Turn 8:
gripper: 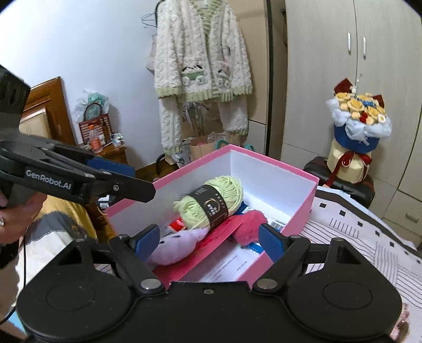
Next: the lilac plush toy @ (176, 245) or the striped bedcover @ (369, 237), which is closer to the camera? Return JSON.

{"answer": "lilac plush toy"}

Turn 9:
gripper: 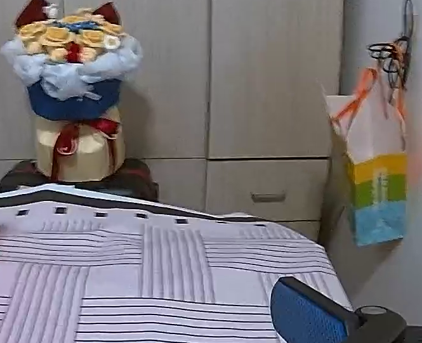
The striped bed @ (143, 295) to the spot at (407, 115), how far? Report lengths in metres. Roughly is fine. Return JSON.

{"answer_m": 0.67}

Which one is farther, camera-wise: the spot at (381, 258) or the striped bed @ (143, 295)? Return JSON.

{"answer": "spot at (381, 258)"}

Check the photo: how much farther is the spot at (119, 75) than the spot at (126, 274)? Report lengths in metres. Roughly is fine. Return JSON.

{"answer_m": 0.43}

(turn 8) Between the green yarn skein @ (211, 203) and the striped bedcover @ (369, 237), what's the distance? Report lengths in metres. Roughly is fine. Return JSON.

{"answer_m": 0.36}

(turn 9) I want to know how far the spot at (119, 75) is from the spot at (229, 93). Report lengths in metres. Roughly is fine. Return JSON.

{"answer_m": 0.37}

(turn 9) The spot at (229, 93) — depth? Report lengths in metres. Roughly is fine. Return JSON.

{"answer_m": 1.20}

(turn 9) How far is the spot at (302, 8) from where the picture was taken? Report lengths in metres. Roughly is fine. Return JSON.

{"answer_m": 1.14}

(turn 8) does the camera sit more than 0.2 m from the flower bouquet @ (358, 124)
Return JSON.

{"answer": true}

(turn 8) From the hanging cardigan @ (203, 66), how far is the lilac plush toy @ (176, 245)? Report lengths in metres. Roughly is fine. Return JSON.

{"answer_m": 0.92}

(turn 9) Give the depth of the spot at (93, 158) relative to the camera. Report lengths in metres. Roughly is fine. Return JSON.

{"answer_m": 0.98}

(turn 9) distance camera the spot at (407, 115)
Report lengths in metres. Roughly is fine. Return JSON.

{"answer_m": 0.88}

